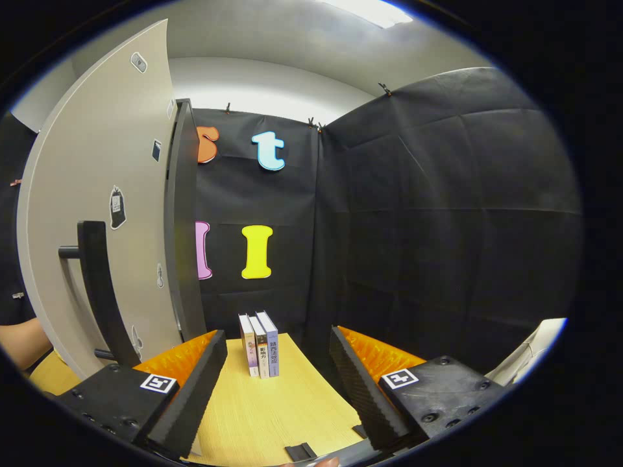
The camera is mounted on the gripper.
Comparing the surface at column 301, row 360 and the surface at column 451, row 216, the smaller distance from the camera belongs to the surface at column 451, row 216.
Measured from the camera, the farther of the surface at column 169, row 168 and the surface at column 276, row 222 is the surface at column 276, row 222.
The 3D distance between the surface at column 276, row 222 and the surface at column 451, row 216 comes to 0.866m.
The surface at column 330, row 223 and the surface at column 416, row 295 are 0.642m apart.
